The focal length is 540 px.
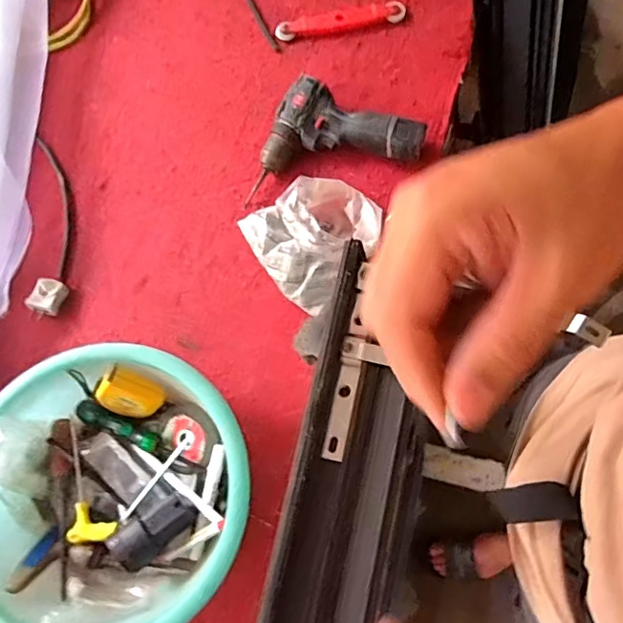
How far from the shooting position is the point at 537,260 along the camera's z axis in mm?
195

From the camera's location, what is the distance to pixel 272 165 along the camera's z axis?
2.545 ft

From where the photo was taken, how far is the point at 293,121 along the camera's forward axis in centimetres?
75.7

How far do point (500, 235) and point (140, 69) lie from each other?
843 mm

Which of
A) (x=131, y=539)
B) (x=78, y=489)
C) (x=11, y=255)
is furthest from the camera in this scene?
(x=11, y=255)

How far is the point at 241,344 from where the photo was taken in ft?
2.356

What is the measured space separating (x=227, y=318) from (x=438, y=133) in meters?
0.398

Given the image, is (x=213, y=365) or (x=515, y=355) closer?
(x=515, y=355)

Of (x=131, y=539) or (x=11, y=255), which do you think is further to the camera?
(x=11, y=255)

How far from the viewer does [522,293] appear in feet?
0.641

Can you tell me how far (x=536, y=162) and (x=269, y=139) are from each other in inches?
24.07

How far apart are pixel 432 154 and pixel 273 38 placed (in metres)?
0.323

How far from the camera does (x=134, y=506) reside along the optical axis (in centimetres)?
64.5

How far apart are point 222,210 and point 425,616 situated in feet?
3.684

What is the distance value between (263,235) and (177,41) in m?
0.394

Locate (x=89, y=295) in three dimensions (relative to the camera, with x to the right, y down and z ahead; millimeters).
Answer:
(-296, -19, 768)

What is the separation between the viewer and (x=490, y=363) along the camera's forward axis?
0.197m

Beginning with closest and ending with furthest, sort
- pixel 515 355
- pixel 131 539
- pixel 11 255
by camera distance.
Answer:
pixel 515 355
pixel 131 539
pixel 11 255

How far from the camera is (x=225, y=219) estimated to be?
0.784m

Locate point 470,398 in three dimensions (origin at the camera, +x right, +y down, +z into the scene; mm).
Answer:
(61, 34, 199)

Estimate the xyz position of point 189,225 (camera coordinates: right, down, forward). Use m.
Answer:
(-0.168, -0.118, 0.789)

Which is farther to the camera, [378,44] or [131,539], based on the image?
[378,44]

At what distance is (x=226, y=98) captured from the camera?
850 mm
